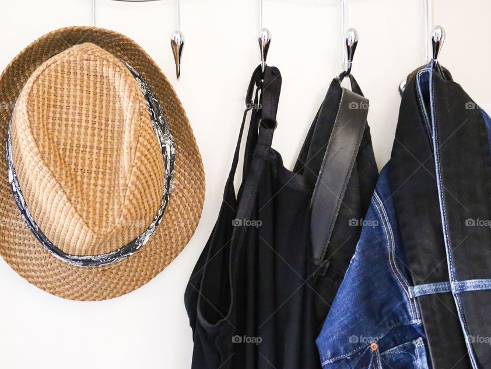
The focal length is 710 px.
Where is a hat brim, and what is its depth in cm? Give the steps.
Pixel: (6, 204)
Edges: (52, 31), (111, 298)
Apparent span = √((111 - 52)² + (298 - 31)²) = 273 px
Physical span ≈ 29.0 cm
Distance = focal length × physical span / apparent span = 710 × 29.0 / 273 = 75.4 cm
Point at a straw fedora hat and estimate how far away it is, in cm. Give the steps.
Pixel: (88, 164)
Edges: (69, 29), (104, 298)
Apparent span = √((104 - 69)² + (298 - 29)²) = 271 px
Physical span ≈ 26.8 cm
Distance = focal length × physical span / apparent span = 710 × 26.8 / 271 = 70.2 cm
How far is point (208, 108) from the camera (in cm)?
81.5
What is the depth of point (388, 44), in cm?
81.5
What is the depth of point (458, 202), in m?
0.695
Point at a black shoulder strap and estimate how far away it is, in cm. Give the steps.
Pixel: (336, 169)
Edges: (315, 261), (356, 93)
Apparent span = √((356 - 315)² + (261 - 93)²) = 173 px
Physical span ≈ 18.1 cm
Distance = focal length × physical span / apparent span = 710 × 18.1 / 173 = 74.3 cm
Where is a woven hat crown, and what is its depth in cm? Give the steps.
Pixel: (86, 151)
Edges: (70, 48), (103, 253)
Apparent span = √((103 - 70)² + (253 - 48)²) = 208 px
Physical span ≈ 20.0 cm
Distance = focal length × physical span / apparent span = 710 × 20.0 / 208 = 68.3 cm
